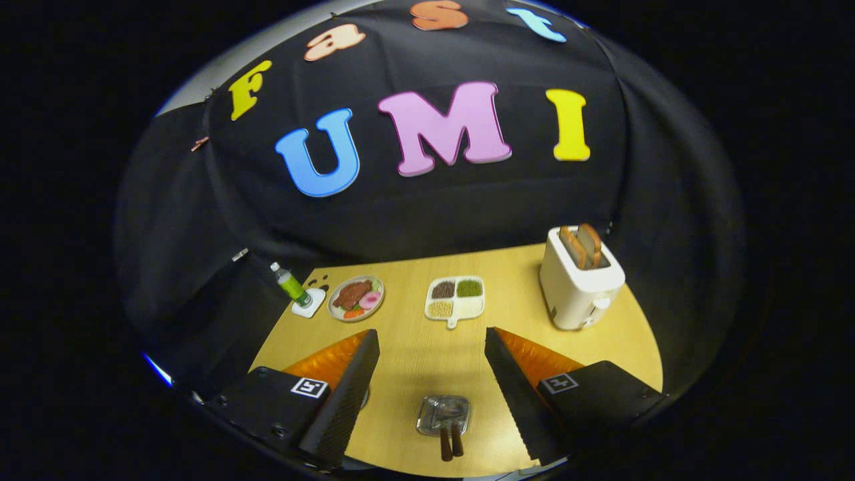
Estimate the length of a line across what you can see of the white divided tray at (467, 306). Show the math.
Actual size ≈ 16.3 cm
Edges: (425, 304), (484, 300)
Size in the image = sqrt((484 - 425)^2 + (304 - 300)^2) = 59 px
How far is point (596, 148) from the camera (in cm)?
49.5
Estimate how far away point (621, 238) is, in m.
0.62
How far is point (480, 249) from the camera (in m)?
0.79
